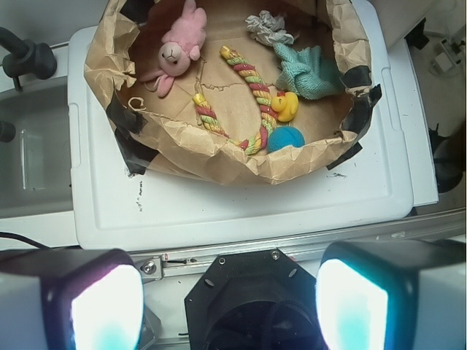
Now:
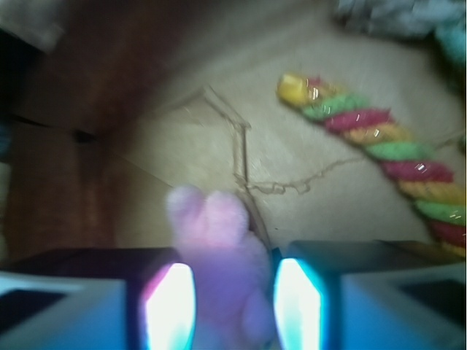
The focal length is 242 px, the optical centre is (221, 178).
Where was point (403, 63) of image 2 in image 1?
[265, 54]
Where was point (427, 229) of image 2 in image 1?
[259, 110]
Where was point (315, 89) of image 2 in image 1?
[233, 53]
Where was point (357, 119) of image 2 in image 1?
[244, 67]
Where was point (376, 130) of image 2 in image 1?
[249, 72]
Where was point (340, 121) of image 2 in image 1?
[238, 66]
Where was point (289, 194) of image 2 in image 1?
[215, 90]
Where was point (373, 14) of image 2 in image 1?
[258, 33]
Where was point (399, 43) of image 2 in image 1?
[266, 47]
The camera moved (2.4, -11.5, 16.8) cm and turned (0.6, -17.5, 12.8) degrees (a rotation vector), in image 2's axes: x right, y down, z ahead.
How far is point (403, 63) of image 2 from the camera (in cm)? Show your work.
Match in image 1: (265, 54)
Lens distortion: too large to triangulate
Estimated depth ≈ 9.4 cm
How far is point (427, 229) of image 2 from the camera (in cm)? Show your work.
Match in image 1: (259, 110)
Lens distortion: too large to triangulate
Estimated depth ≈ 9.1 cm
